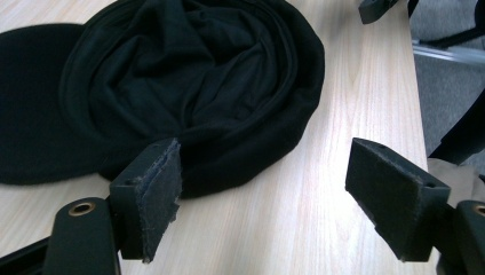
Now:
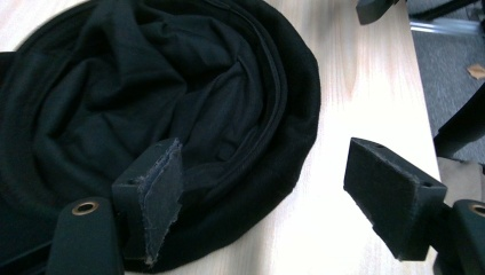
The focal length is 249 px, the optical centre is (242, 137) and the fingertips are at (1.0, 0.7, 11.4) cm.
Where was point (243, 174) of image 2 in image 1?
[256, 123]
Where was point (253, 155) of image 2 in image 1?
[266, 109]
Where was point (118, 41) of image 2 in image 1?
[167, 19]
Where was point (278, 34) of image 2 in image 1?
[293, 25]
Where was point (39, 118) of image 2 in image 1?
[96, 76]
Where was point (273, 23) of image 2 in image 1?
[291, 17]
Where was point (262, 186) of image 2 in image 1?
[272, 133]
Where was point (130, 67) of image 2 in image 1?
[173, 39]
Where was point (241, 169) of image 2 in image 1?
[256, 118]
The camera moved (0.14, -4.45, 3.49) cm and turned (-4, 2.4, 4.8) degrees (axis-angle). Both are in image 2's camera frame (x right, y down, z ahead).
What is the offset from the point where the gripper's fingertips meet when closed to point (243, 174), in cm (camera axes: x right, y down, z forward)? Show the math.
In image 1: (256, 123)
Lens distortion: small
Corrected for the turn = (256, 123) rotated by (4, -2.4, -4.8) degrees = (244, 105)
Shift in y = 105 - 174 = -69 px
Pixels from centre = 105 - 137 = -32 px
Depth = (focal length * move down - pixels from centre * move ahead) / shift = (249 * (-4.45) - (-32) * 3.49) / (-69) = (-1108.05 - (-111.68)) / (-69) = -996.37 / (-69) = 14.4 cm
Right of the camera = (x - centre x) * depth / focal length = (243 - 242) * 14.4 / 249 = 0.1 cm
Down from the camera = (y - centre y) * depth / focal length = (174 - 137) * 14.4 / 249 = 2.1 cm
From the fingertips = (right, down, depth) - fingertips = (0.1, 2.1, 14.4) - (1.0, 0.7, 11.4) = (-0.9, 1.4, 3.0) cm
If I closed now, would that point be between the fingertips? no
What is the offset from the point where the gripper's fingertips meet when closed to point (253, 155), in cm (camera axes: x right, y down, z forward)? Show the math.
In image 1: (266, 109)
Lens distortion: small
Corrected for the turn = (266, 109) rotated by (4, -2.4, -4.8) degrees = (253, 90)
Shift in y = 90 - 155 = -65 px
Pixels from centre = 90 - 137 = -47 px
Depth = (focal length * move down - pixels from centre * move ahead) / shift = (249 * (-4.45) - (-47) * 3.49) / (-65) = (-1108.05 - (-164.03)) / (-65) = -944.02 / (-65) = 14.5 cm
Right of the camera = (x - centre x) * depth / focal length = (253 - 242) * 14.5 / 249 = 0.6 cm
Down from the camera = (y - centre y) * depth / focal length = (155 - 137) * 14.5 / 249 = 1.0 cm
From the fingertips = (right, down, depth) - fingertips = (0.6, 1.0, 14.5) - (1.0, 0.7, 11.4) = (-0.4, 0.3, 3.1) cm
If I closed now, would that point be between the fingertips? no
